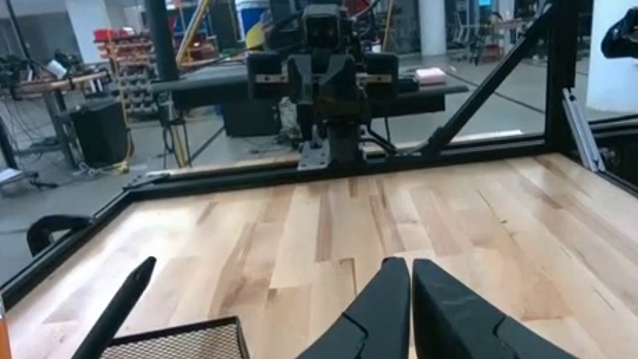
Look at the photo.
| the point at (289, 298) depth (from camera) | 406 millimetres. |
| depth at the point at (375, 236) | 489 millimetres. |
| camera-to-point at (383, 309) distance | 75 millimetres. |
